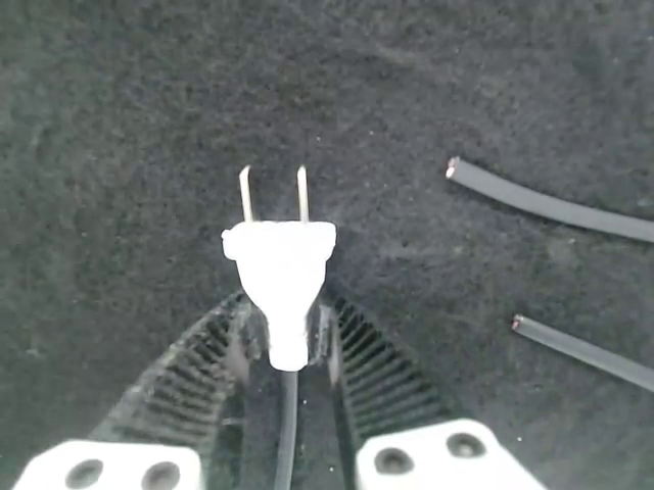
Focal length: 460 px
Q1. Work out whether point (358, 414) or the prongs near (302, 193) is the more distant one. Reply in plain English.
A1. Looks like the prongs near (302, 193).

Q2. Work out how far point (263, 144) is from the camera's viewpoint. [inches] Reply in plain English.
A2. Around 4.1 inches.

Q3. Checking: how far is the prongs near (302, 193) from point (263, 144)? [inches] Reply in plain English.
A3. 0.6 inches

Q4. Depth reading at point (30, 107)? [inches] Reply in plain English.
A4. I'd estimate 4.0 inches.

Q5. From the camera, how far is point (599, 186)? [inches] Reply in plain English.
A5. I'd estimate 4.1 inches.

